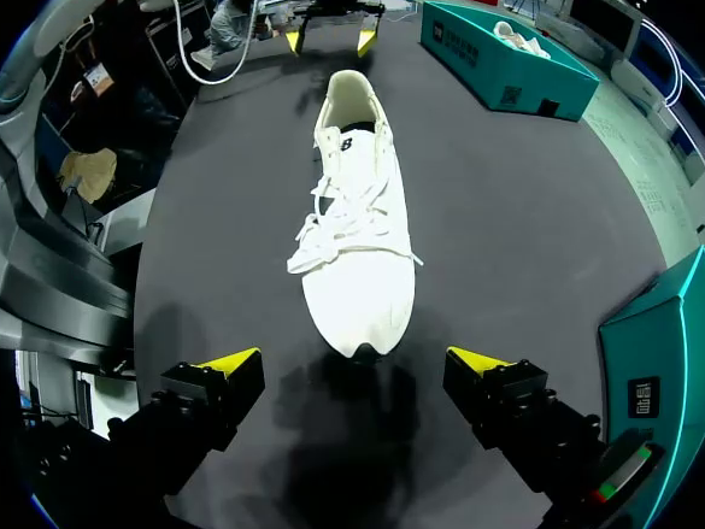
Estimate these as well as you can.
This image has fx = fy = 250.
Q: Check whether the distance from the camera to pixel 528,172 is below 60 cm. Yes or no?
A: Yes.
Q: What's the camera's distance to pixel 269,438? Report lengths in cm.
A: 20.4
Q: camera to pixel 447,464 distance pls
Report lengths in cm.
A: 18.1
